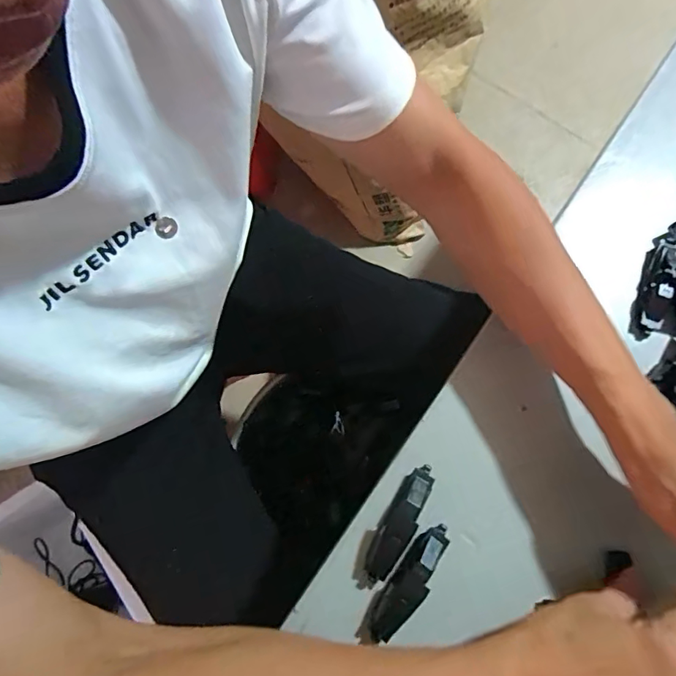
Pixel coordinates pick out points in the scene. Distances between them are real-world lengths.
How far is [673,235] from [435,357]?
0.243 m

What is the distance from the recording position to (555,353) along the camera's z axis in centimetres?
31.5

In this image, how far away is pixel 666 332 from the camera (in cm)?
37.6

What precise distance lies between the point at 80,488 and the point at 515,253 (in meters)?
0.441

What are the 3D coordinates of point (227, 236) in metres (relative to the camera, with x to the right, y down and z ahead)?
(-0.067, -0.062, 0.297)

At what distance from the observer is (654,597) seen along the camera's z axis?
314 millimetres

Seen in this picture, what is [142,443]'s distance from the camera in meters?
0.470

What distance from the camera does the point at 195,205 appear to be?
279 millimetres

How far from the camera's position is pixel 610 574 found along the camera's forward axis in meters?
0.326

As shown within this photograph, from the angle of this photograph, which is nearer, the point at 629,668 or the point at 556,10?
the point at 629,668

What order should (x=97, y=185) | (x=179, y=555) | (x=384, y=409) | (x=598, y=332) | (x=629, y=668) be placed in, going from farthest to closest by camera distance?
(x=384, y=409)
(x=179, y=555)
(x=598, y=332)
(x=629, y=668)
(x=97, y=185)

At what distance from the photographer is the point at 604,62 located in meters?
1.332

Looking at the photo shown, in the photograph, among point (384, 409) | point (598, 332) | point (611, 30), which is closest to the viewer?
point (598, 332)

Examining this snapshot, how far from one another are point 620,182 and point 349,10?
30.5cm

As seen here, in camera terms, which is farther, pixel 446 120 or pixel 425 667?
pixel 446 120

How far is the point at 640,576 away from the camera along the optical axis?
1.056 ft

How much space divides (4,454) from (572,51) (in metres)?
1.628

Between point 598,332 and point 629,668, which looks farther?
point 598,332

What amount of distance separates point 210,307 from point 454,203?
0.177 metres

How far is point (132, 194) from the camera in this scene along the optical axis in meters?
0.244

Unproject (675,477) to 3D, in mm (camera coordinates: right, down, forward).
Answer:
(190, 79, 273)

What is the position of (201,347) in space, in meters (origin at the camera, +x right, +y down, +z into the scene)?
(-0.099, 0.007, 0.350)

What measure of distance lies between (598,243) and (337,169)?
1.606ft
